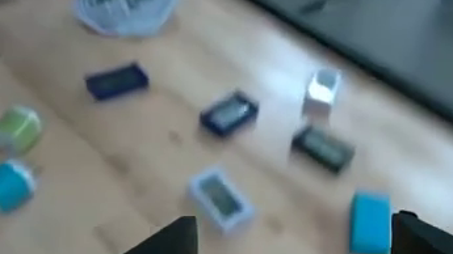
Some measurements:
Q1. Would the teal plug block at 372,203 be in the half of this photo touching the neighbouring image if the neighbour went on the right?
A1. yes

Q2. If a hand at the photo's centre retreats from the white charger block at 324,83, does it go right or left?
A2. left

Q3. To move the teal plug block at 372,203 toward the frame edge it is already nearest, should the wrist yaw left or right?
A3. left

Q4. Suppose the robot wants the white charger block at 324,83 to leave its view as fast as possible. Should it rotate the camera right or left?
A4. left

